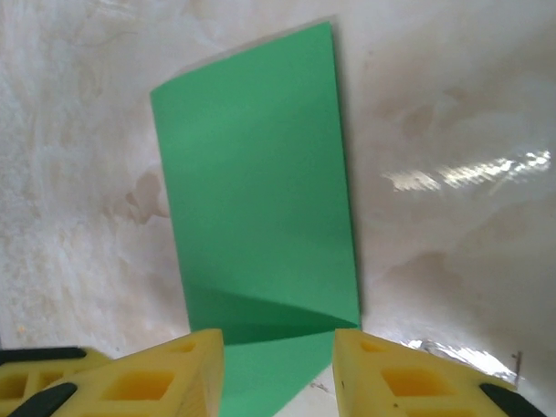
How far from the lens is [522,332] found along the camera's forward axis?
0.090 m

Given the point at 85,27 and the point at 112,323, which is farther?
the point at 112,323

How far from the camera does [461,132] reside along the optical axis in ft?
0.304

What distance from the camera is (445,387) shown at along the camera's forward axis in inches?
2.51

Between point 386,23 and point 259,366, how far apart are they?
135 mm

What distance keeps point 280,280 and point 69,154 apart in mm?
205

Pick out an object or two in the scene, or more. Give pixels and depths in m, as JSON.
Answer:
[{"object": "sheet", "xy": [257, 187], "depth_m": 0.140}]

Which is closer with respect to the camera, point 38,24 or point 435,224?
point 435,224

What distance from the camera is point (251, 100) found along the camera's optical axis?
0.447 ft

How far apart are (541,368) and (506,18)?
8.5cm

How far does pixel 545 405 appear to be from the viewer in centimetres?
8.9

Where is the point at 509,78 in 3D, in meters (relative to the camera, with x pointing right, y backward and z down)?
(0.055, -0.084, -0.031)

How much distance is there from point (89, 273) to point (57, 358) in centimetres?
14.0

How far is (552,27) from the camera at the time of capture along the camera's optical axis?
0.257ft

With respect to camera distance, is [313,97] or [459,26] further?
[313,97]

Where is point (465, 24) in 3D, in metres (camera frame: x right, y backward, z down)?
(0.047, -0.089, -0.046)

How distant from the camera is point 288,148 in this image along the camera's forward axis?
0.128 m

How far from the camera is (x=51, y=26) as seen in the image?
0.815 feet
